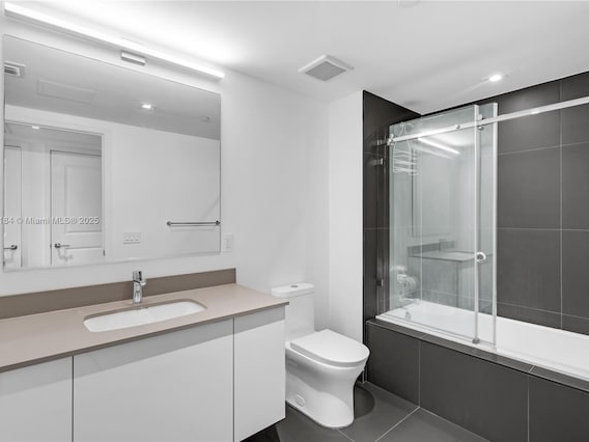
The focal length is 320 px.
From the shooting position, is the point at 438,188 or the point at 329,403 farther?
the point at 438,188

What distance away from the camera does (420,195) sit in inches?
100

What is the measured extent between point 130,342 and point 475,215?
2131 mm

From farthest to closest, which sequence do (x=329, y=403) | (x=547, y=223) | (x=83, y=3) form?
(x=547, y=223)
(x=329, y=403)
(x=83, y=3)

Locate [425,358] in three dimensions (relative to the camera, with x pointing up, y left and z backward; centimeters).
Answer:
(-94, -90, -217)

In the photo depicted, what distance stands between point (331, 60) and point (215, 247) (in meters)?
1.42

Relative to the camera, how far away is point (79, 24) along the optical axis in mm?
1631

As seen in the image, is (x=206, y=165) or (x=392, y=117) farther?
(x=392, y=117)

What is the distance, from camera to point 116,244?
175cm

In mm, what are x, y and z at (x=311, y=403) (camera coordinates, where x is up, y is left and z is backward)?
(-1193, -113, -2097)

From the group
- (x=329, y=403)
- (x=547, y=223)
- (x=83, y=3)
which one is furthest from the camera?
(x=547, y=223)

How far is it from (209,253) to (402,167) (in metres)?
1.68

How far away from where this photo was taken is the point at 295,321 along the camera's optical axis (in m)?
2.34

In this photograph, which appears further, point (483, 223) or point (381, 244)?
point (381, 244)

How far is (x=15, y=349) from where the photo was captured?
1.14m

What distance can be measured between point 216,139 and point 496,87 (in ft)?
7.12

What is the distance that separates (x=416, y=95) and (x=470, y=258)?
1406 millimetres

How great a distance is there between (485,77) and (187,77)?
2.08 m

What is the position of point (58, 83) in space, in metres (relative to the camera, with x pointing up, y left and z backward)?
(0.68, 1.17, -1.60)

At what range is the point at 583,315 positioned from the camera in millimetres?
2241

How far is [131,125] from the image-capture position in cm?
182

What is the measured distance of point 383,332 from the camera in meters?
2.43

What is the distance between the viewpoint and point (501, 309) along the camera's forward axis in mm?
2635
